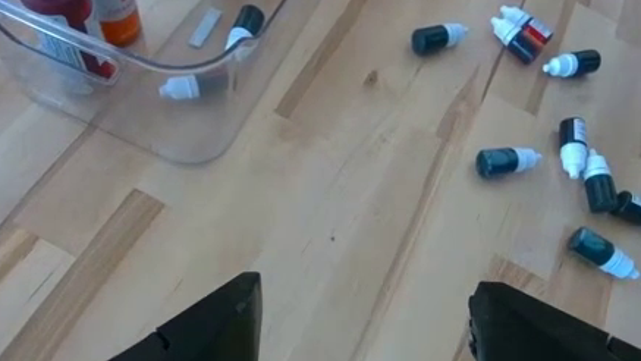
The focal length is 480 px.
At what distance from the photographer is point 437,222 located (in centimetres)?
31.8

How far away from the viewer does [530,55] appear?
15.55 inches

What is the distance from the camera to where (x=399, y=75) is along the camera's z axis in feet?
1.218

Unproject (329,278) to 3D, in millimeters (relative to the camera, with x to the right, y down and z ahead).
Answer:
(5, 60, 287)

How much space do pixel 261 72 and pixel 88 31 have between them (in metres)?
0.115

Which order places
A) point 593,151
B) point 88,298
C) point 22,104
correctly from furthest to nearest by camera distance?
point 593,151, point 22,104, point 88,298

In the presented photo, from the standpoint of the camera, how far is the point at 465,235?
31.7 centimetres

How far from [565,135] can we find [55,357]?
14.53 inches

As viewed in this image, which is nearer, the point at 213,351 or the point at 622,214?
the point at 213,351

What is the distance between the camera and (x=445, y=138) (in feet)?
1.151

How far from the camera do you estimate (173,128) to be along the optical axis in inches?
12.43

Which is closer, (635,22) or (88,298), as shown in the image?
(88,298)

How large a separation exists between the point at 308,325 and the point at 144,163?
5.64 inches

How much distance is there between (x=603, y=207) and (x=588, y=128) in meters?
0.077

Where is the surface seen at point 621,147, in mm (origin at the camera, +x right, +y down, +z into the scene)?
(241, -26, 377)

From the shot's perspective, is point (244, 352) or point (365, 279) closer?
point (244, 352)

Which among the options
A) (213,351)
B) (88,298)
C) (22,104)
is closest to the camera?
(213,351)

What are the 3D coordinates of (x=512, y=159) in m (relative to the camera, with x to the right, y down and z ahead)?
(0.135, -0.015, 0.331)

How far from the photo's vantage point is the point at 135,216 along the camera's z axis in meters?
0.284

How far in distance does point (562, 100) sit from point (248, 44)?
27.3 centimetres

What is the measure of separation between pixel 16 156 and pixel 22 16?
0.343ft

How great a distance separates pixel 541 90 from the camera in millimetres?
391

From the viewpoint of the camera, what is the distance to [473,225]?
0.321m
